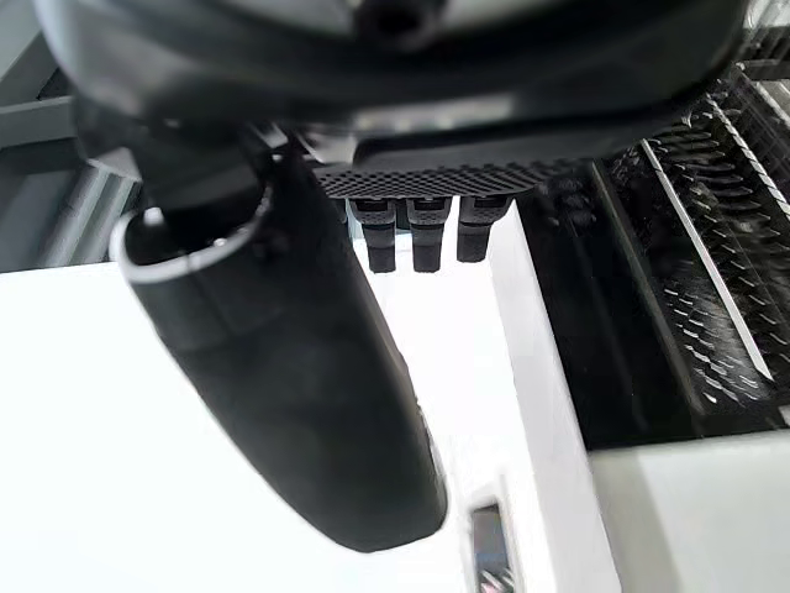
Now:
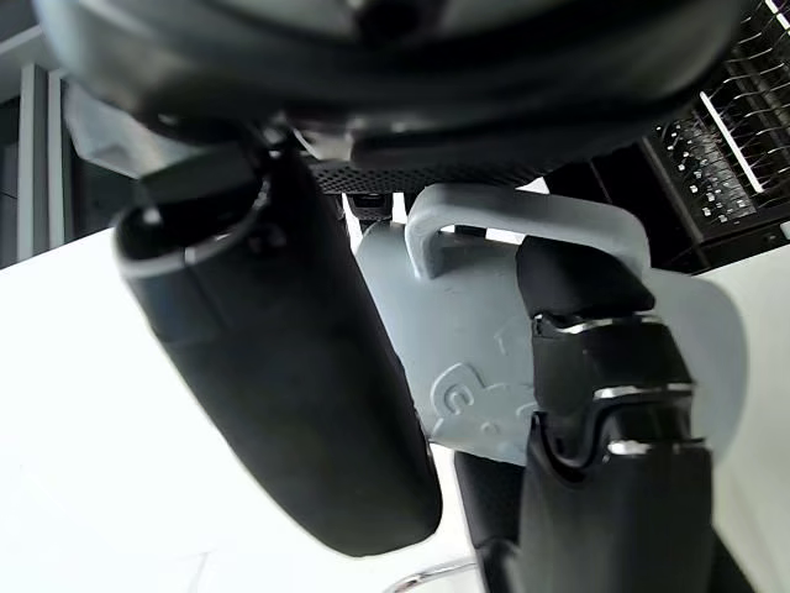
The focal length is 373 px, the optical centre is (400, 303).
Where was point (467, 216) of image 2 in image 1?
moved
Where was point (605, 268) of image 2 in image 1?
moved
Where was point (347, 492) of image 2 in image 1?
on the gripper
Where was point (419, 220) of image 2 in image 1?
moved
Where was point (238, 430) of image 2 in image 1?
on the gripper
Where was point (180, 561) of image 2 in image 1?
out of view
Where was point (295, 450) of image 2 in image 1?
on the gripper
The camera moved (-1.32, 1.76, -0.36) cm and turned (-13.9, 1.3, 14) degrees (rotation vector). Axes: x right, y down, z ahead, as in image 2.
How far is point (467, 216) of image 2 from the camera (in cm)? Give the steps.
In image 1: it moved, so can't triangulate
Estimated depth: about 8.6 cm
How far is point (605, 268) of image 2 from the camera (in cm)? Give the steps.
In image 1: it moved, so can't triangulate
Estimated depth: about 7.9 cm
